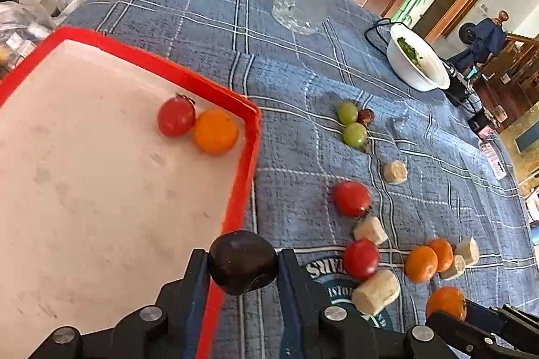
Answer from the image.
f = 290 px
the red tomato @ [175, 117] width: 1 in
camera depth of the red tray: 7 in
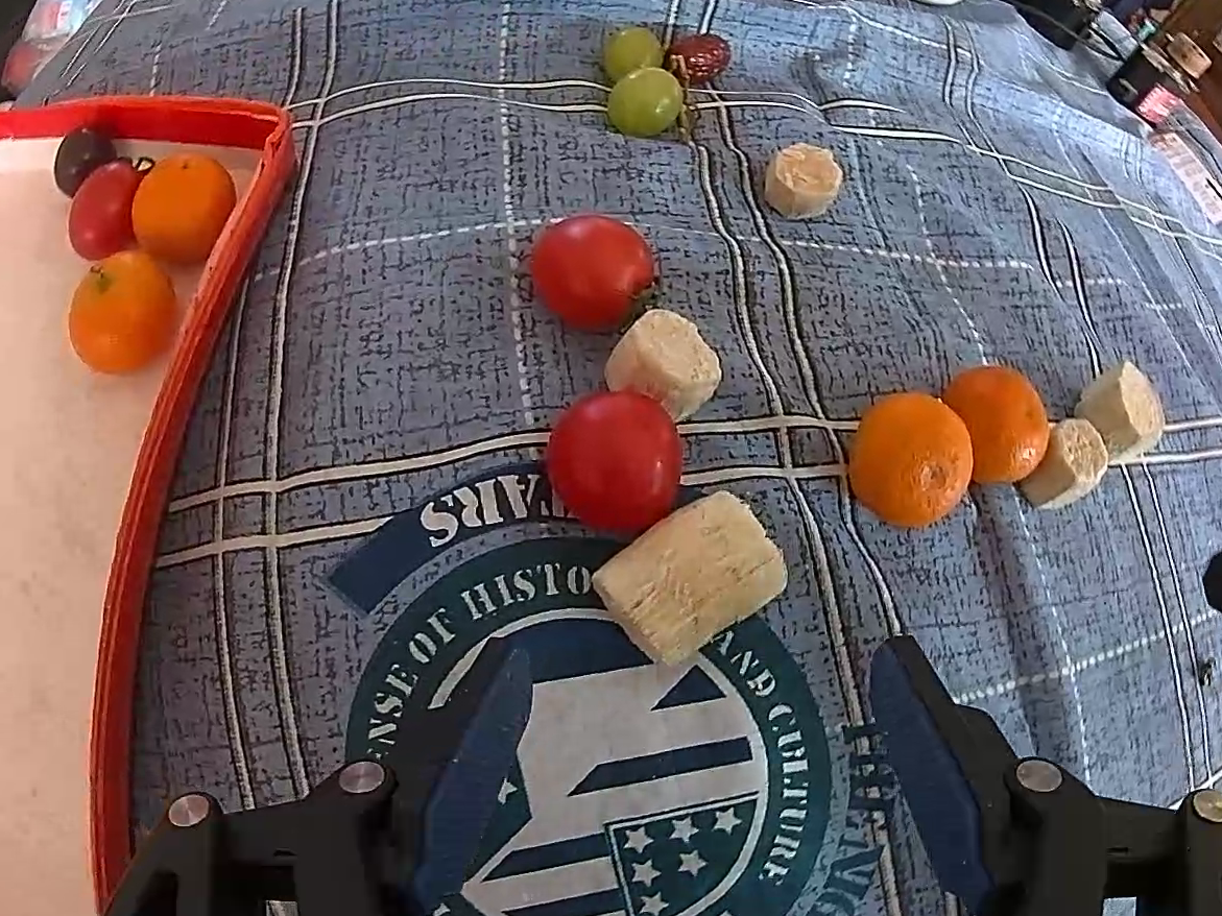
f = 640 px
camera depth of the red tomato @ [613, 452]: 6 in
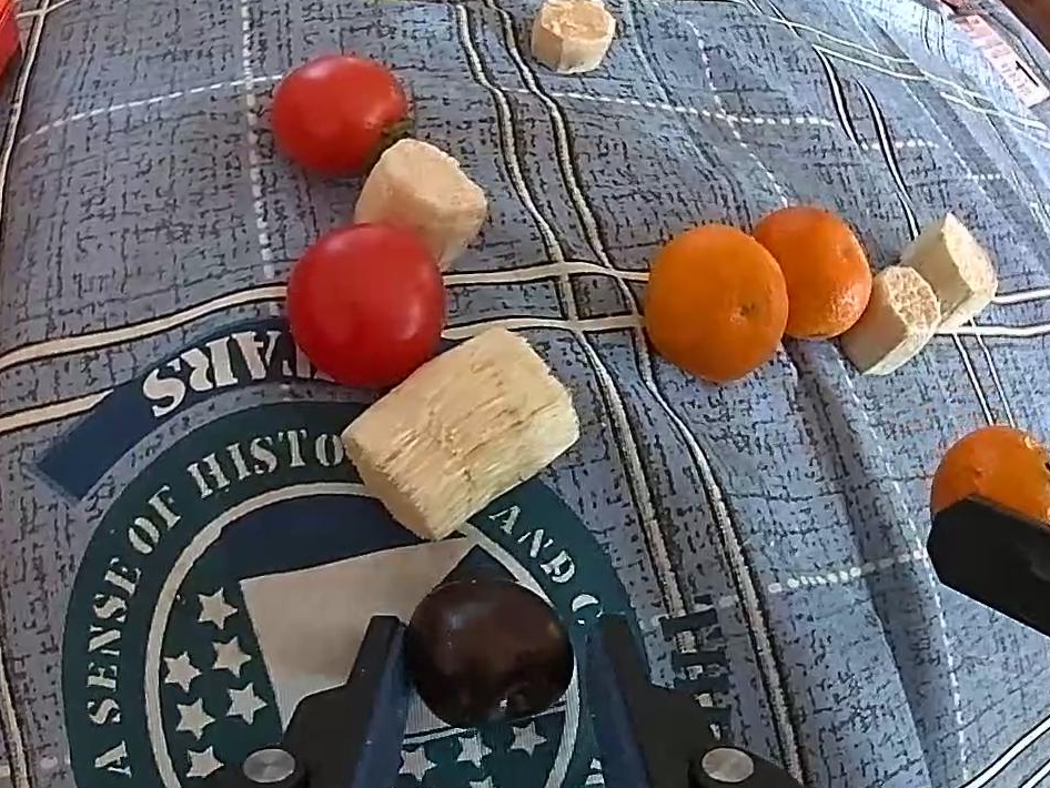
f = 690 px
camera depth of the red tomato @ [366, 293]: 5 in
